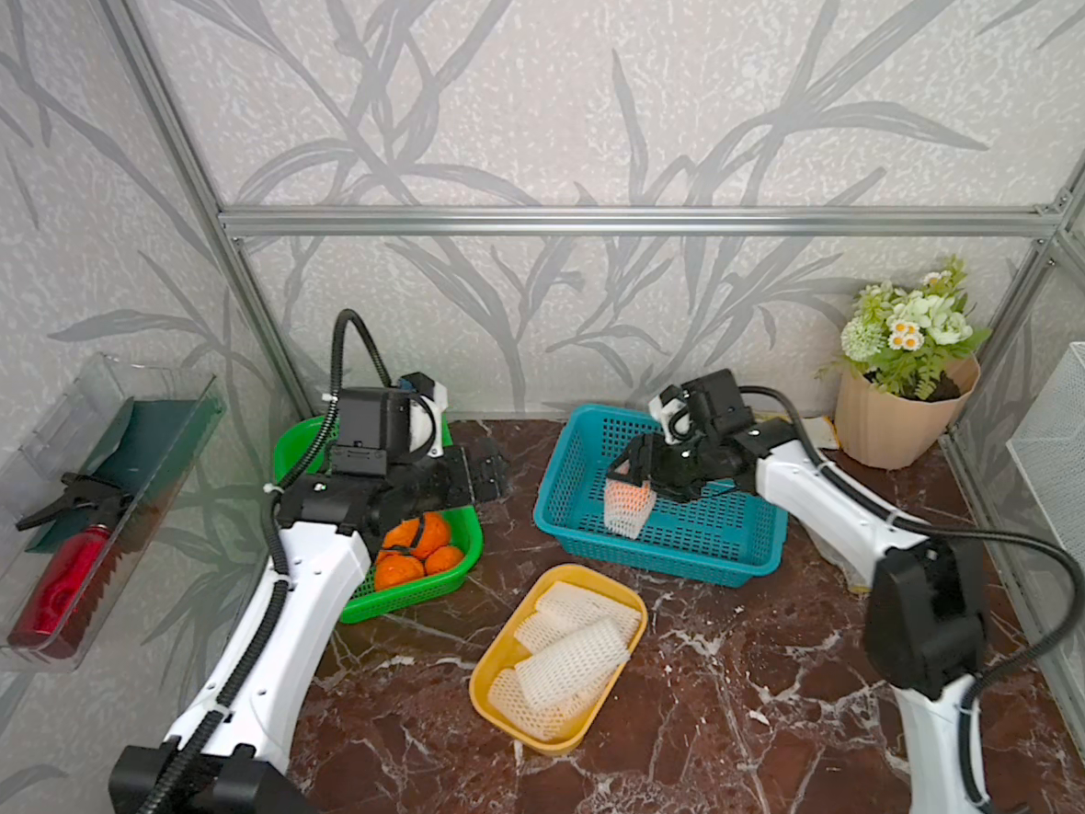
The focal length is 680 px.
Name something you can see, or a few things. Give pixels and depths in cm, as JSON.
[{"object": "dark green trowel", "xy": [165, 441], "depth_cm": 69.9}, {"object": "white green artificial flowers", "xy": [913, 339], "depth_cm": 88.4}]
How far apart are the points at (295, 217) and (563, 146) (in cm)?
39.4
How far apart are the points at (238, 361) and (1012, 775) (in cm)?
122.9
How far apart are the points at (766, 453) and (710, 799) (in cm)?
43.6
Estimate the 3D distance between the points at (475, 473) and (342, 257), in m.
0.53
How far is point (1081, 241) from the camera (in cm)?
94.1
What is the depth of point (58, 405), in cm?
70.1
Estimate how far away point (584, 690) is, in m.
0.86
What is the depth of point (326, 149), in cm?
90.3
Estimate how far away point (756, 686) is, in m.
0.91
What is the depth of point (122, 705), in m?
0.81
